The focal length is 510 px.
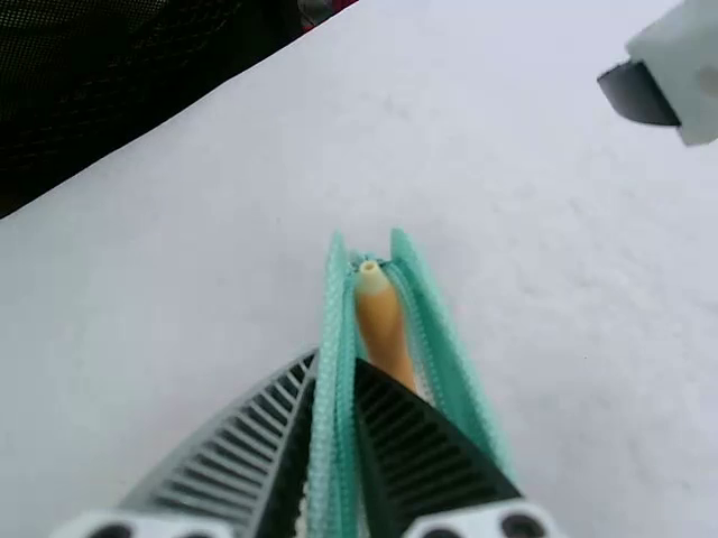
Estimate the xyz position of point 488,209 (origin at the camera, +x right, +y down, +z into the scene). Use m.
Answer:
(0.087, -0.034, 0.317)

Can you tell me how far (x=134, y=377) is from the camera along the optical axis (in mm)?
304

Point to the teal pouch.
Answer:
(448, 349)

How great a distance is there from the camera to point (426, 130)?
1.124 feet

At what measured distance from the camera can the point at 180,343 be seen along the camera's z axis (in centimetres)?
30.5

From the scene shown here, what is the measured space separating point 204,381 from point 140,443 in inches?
1.95

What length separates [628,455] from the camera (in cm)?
26.1

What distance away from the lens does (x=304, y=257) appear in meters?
0.316

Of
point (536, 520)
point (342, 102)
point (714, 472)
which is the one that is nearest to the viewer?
point (536, 520)

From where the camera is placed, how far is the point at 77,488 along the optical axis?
291 millimetres

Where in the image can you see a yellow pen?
(378, 315)

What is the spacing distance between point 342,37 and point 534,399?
27.3cm

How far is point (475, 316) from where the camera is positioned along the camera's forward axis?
29.3 centimetres

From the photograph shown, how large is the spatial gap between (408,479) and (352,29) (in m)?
0.347

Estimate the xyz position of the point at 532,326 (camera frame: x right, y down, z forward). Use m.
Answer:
(0.103, 0.035, 0.287)

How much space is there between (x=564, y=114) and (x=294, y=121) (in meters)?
0.178

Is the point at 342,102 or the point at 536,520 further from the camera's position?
the point at 342,102

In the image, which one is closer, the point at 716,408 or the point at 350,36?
the point at 716,408

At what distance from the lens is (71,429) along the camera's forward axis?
303 millimetres
